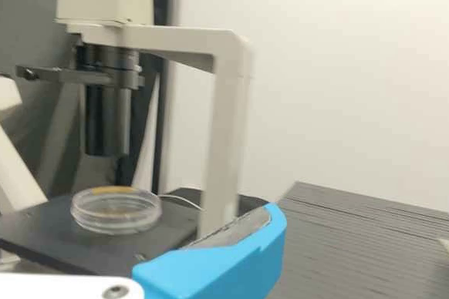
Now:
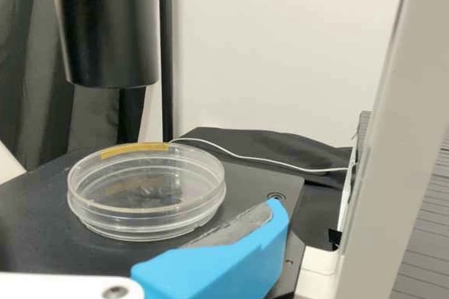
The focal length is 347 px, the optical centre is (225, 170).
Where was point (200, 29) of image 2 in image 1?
[186, 113]
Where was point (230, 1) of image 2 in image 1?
[209, 95]
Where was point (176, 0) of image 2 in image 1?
[169, 91]
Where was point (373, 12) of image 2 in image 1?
[311, 110]
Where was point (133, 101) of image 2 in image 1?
[129, 164]
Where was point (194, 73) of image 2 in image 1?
[179, 145]
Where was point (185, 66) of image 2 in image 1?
[172, 140]
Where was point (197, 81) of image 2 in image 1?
[181, 151]
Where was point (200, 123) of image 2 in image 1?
[182, 185]
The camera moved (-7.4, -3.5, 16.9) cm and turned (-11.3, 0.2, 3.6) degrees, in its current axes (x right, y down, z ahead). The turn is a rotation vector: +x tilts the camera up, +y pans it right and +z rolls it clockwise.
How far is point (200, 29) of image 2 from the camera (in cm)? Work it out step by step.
Match in image 1: (186, 113)
Lens distortion: small
With the camera's turn undone = (186, 113) rotated by (11.3, -0.2, -3.6) degrees = (177, 42)
Parallax in x = 177 - 200 = -23 px
Pixels from centre = 177 - 225 = -48 px
Depth = (focal length * move right - pixels from centre * move ahead) / parallax = (347 * (-7.4) - (-48) * 16.9) / (-23) = (-2567.8 - (-811.2)) / (-23) = -1756.6 / (-23) = 76.4 cm
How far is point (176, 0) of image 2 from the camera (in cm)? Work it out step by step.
Match in image 1: (169, 91)
Lens distortion: small
With the camera's turn undone = (169, 91) rotated by (11.3, -0.2, -3.6) degrees = (157, 19)
Parallax in x = 157 - 176 = -19 px
Pixels from centre = 157 - 225 = -68 px
Depth = (focal length * move right - pixels from centre * move ahead) / parallax = (347 * (-7.4) - (-68) * 16.9) / (-19) = (-2567.8 - (-1149.2)) / (-19) = -1418.6 / (-19) = 74.7 cm
